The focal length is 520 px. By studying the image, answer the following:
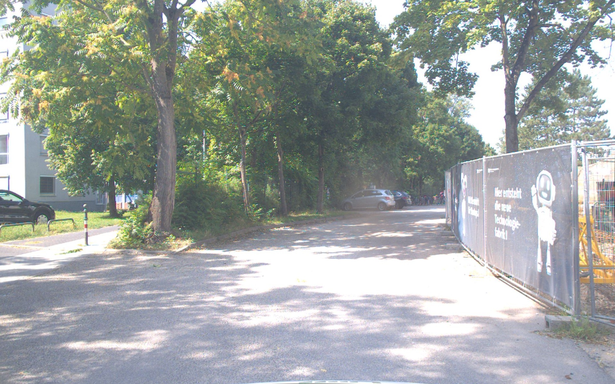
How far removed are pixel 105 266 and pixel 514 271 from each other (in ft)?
25.6

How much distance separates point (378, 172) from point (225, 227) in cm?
3052

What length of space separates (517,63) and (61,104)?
11.6 metres

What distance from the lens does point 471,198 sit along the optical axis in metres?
11.0

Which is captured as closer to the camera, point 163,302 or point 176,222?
point 163,302

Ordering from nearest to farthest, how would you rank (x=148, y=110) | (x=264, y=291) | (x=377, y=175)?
(x=264, y=291)
(x=148, y=110)
(x=377, y=175)

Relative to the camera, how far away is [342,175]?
43593 mm

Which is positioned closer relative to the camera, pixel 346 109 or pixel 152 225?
pixel 152 225

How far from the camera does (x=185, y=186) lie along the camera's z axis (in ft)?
50.3

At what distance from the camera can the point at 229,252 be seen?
1251 centimetres

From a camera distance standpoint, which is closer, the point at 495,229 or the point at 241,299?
the point at 241,299

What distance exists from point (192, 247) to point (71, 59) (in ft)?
16.6

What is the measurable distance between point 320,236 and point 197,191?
402 centimetres

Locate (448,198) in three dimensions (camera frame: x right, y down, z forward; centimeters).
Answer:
(478, 31, 1811)

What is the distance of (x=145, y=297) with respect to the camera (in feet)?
24.6

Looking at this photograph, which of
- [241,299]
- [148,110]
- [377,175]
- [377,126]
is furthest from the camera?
[377,175]

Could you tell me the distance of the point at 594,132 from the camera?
6426 cm

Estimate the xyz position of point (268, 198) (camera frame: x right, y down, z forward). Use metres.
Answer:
(-2.11, 0.46, 24.87)

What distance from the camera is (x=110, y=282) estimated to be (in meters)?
8.61

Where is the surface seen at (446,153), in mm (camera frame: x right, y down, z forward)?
(16080, -4034, 62177)

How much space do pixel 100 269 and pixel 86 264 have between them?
0.79 meters

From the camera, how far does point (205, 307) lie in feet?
22.5

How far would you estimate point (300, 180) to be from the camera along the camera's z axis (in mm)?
33670
